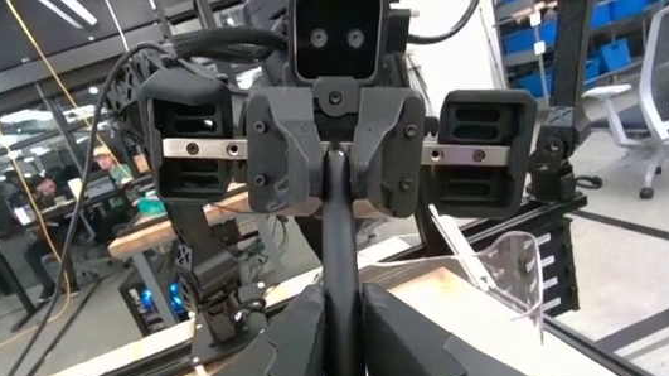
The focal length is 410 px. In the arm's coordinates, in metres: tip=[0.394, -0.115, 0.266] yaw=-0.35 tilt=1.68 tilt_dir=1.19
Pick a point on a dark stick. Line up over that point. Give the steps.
Dark stick: at (339, 273)
Spot straight below the gripper: (340, 302)
Error right in the image ≈ 0.002 m
Error up in the image ≈ 0.000 m
Image right, in the arm's axes = (cos(yaw), sin(yaw)) = (cos(-0.35), sin(-0.35)) = (0.939, -0.343)
Image up, in the arm's axes = (-sin(yaw), cos(yaw)) = (0.343, 0.939)
Move = error right × image right + error up × image up = 0.002 × (0.939, -0.343) + 0.000 × (0.343, 0.939) = (0.002, -0.001) m
Goal = tip + move = (0.394, -0.115) + (0.002, -0.001) = (0.396, -0.116) m
Length of the move = √(0.002² + (-0.001)²) = 0.002 m
Lined up before the move (within 0.02 m)? 0.002 < 0.02, so yes
